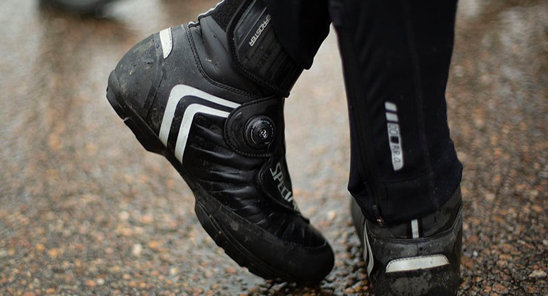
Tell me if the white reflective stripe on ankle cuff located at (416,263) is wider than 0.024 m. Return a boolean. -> False
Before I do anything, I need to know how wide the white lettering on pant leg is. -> 0.011 m
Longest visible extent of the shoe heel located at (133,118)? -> 0.098 m
